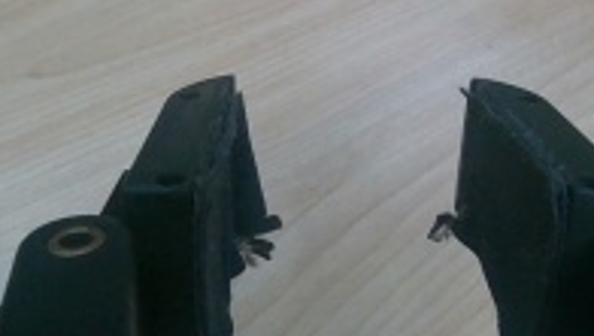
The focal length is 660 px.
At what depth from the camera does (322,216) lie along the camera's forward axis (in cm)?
22.1

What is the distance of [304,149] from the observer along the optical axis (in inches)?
9.09

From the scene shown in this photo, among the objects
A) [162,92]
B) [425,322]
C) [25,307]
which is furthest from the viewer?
[162,92]

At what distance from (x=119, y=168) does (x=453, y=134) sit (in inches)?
4.62

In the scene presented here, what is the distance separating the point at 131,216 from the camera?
0.08m

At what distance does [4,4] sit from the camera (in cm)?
25.6

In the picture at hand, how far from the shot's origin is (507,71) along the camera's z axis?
0.810 ft

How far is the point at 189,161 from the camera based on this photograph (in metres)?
0.08

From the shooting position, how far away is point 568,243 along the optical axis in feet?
0.25

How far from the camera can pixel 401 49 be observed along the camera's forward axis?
25.0 cm

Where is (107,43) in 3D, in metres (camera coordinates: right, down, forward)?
(-0.073, -0.048, 0.248)

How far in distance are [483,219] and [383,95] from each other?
0.485 ft

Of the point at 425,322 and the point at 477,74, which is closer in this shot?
the point at 425,322

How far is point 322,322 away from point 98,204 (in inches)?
3.29

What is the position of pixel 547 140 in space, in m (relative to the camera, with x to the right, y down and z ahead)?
(0.032, -0.004, 0.085)

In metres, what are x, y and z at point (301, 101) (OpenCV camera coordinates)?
(0.002, -0.025, 0.239)

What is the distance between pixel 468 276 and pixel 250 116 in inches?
3.62

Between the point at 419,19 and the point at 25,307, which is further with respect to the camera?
the point at 419,19

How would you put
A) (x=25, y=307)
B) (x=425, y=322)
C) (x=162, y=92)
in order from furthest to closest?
(x=162, y=92), (x=425, y=322), (x=25, y=307)

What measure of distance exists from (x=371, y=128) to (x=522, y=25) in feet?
0.26

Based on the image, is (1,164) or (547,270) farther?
(1,164)

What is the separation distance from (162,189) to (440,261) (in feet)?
0.51

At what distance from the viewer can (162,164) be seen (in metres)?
0.08
